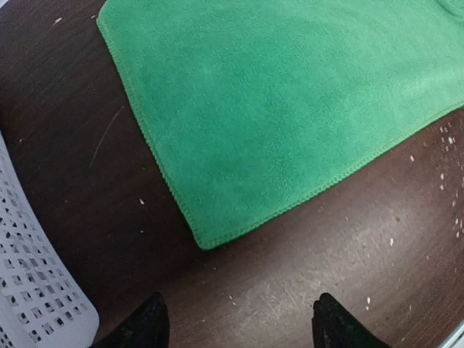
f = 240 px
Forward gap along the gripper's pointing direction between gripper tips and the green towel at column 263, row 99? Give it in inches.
About 4.6 inches
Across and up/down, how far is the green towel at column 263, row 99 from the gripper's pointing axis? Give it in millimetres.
Right by 16 millimetres, up by 71 millimetres
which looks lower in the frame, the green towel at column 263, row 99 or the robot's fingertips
The robot's fingertips
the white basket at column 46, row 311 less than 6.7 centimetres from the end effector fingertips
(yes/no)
No
